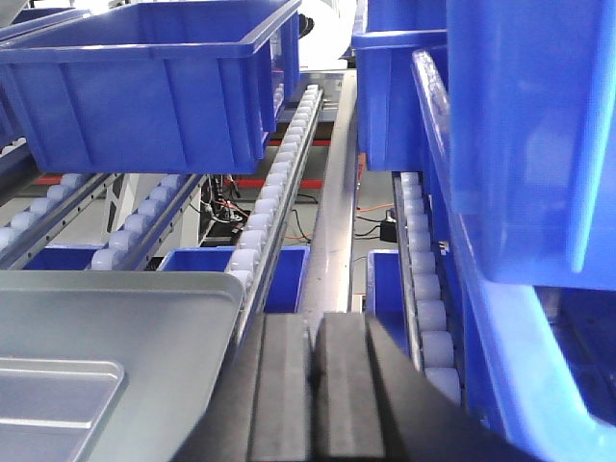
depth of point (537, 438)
109 millimetres.

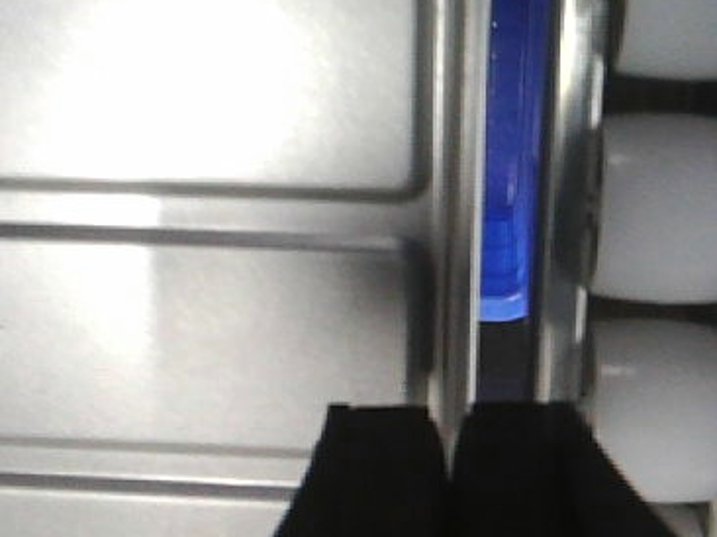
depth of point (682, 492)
165 millimetres.

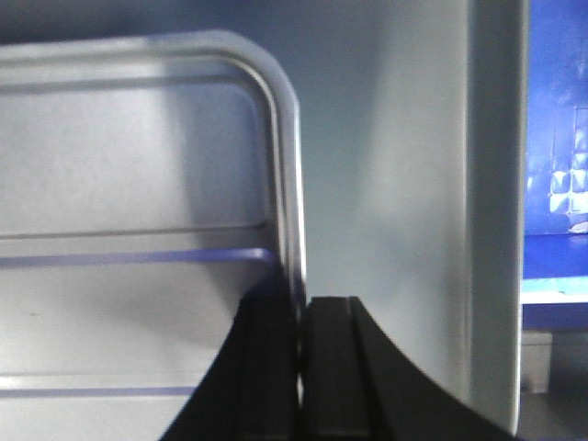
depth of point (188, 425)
65 millimetres.

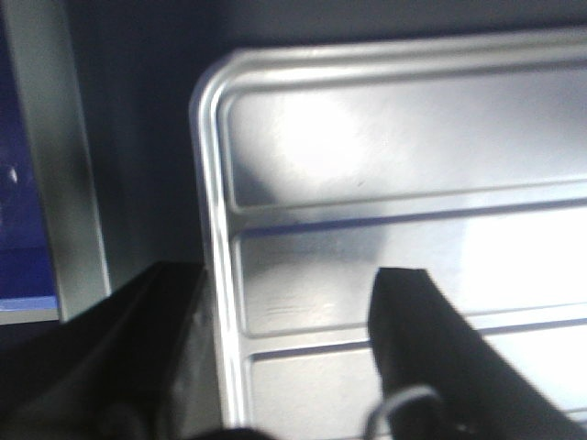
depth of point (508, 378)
75 millimetres.

